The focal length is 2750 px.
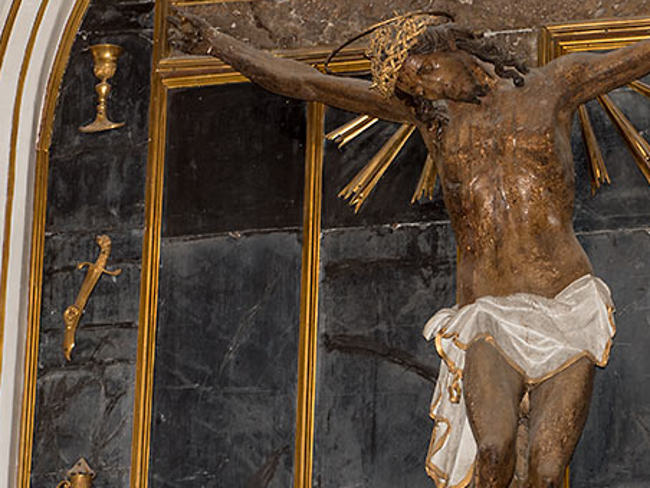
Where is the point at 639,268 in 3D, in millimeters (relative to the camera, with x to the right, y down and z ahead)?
(1113, 86, 9696)

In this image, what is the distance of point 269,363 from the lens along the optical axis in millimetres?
9903

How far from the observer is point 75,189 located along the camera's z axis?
10.4m

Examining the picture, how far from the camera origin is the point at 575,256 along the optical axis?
9405mm

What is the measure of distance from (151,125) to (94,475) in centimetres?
137

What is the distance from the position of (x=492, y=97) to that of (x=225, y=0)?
1.37 m

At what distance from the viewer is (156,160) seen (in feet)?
33.8

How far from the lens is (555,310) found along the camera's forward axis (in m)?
9.27

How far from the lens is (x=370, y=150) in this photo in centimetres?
1015

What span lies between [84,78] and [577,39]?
6.25 ft

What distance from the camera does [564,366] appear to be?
924cm

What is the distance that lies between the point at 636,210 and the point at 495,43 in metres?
0.81

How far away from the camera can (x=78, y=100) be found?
10.5 metres

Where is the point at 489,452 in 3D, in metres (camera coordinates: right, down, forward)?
(0.54, 0.69, 9.04)

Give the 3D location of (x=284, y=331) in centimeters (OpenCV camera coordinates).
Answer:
(-15, 32, 993)

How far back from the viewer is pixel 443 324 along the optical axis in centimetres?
942

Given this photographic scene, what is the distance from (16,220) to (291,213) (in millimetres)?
1040

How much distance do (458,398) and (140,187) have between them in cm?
164
